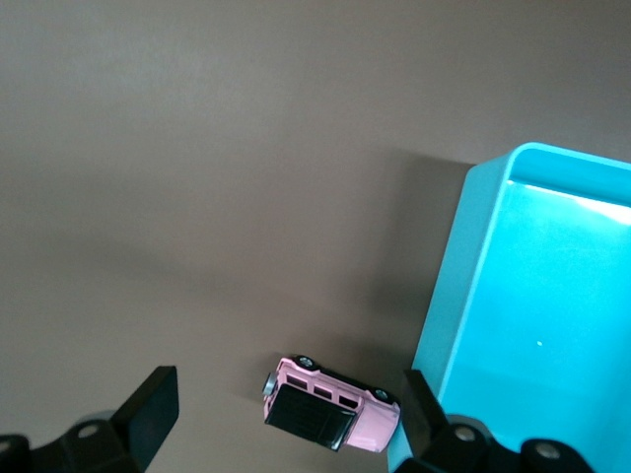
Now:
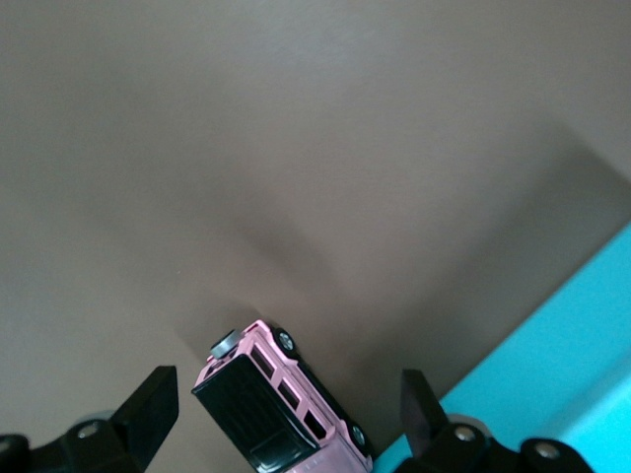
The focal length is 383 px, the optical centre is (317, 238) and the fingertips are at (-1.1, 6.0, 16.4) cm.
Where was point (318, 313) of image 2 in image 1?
[317, 333]
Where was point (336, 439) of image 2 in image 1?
[366, 403]
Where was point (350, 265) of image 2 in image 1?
[319, 294]
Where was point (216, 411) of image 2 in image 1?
[285, 425]
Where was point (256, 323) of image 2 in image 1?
[282, 361]
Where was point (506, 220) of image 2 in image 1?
[395, 217]
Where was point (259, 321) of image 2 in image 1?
[283, 358]
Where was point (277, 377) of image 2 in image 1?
[310, 386]
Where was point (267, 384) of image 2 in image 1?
[306, 393]
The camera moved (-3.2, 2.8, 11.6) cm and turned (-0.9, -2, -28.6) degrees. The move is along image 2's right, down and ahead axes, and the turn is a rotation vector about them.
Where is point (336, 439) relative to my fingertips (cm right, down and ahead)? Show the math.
In image 1: (366, 403)
Lens distortion: small
Corrected for the turn = (366, 403) rotated by (0.9, 2, 28.6) degrees = (295, 403)
Parallax in x = 295 - 336 = -41 px
Pixels from centre = 295 - 317 = -22 px
Depth = (focal length · move right - pixels from centre · move ahead) / parallax = (383 · (-3.2) - (-22) · 11.6) / (-41) = (-1225.6 - (-255.2)) / (-41) = -970.4 / (-41) = 23.7 cm
Right of the camera ≈ 1.2 cm
Down from the camera ≈ 12.6 cm
From the fingertips = (right, down, depth) - fingertips = (1.2, 12.6, 23.7) - (-1.1, 6.0, 16.4) = (2.3, 6.6, 7.3) cm
If I closed now, would that point be between the fingertips? no
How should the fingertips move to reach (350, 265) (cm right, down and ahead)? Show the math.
In image 1: (319, 294)
Lens distortion: small
Corrected for the turn = (319, 294) rotated by (0.9, 2, 28.6) degrees = (306, 285)
Parallax in x = 306 - 350 = -44 px
Pixels from centre = 306 - 317 = -11 px
Depth = (focal length · move right - pixels from centre · move ahead) / parallax = (383 · (-3.2) - (-11) · 11.6) / (-44) = (-1225.6 - (-127.6)) / (-44) = -1098 / (-44) = 25.0 cm
Right of the camera = (x - centre x) · depth / focal length = (350 - 317) · 25.0 / 383 = 2.2 cm
Down from the camera = (y - centre y) · depth / focal length = (265 - 238) · 25.0 / 383 = 1.8 cm
From the fingertips = (right, down, depth) - fingertips = (2.2, 1.8, 25.0) - (-1.1, 6.0, 16.4) = (3.3, -4.2, 8.6) cm
If I closed now, would that point be between the fingertips? no
